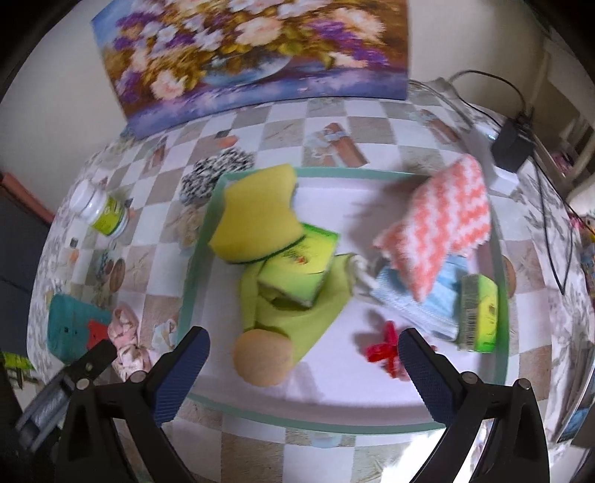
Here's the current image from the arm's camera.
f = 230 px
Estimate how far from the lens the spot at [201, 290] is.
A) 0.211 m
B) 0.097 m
A) 0.211 m
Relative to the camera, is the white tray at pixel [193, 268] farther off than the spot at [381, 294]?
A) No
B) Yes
B) Yes
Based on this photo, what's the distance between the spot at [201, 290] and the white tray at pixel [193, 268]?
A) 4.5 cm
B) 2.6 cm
B) 2.6 cm
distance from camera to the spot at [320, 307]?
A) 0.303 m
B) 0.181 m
B) 0.181 m
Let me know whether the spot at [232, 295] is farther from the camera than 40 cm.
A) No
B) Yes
A) No
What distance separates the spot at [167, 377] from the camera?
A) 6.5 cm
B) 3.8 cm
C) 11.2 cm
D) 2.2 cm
A) 6.5 cm
